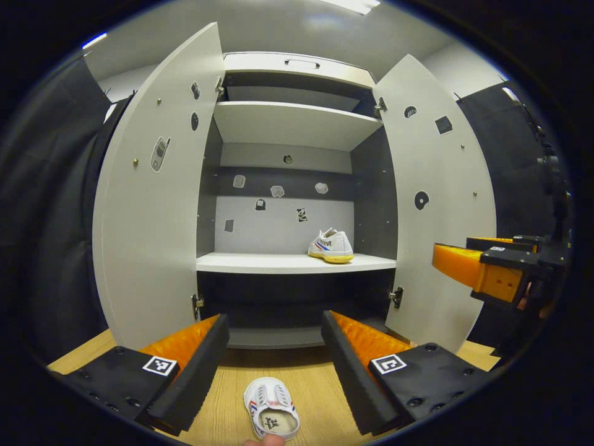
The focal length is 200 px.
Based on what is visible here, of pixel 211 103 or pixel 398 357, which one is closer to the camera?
pixel 398 357

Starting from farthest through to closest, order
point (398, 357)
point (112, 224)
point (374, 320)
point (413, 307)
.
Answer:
point (374, 320) > point (413, 307) > point (112, 224) > point (398, 357)

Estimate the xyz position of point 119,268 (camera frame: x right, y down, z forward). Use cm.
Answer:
(-15.7, 4.7, 11.9)

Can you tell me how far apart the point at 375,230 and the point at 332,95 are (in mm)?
542

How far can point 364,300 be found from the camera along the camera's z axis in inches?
22.21

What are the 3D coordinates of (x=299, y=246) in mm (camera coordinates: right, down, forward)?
(11, 95, 690)

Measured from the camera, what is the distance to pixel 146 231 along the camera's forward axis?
0.17m

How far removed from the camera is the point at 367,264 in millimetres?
419

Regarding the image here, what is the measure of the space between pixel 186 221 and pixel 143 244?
148 mm

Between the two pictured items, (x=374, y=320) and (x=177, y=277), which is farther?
(x=374, y=320)

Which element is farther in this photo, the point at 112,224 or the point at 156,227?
the point at 156,227

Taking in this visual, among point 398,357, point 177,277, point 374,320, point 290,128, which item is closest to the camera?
point 398,357

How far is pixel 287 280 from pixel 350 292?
23.5cm

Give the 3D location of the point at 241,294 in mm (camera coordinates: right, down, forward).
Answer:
(-179, 268, 591)

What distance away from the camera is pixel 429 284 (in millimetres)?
318

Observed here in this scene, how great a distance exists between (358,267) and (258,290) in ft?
1.16

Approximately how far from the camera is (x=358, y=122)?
1.678 feet

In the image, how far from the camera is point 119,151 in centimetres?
10.9

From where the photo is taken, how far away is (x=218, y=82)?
0.37 metres

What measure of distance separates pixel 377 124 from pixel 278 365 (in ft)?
2.67

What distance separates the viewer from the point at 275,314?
49.9cm

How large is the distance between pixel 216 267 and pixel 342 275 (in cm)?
46.4

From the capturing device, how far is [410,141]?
370 mm
